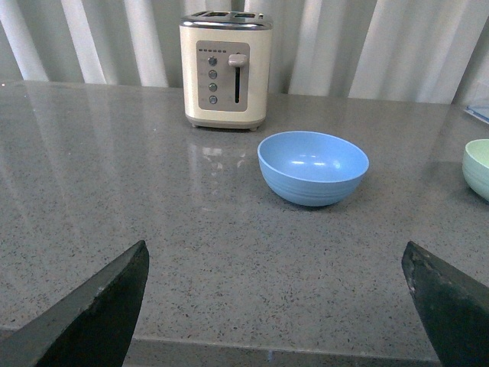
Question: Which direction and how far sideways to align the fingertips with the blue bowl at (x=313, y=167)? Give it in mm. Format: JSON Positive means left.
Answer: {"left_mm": -91}

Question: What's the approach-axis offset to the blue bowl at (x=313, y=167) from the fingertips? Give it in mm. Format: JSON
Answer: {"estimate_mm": 316}

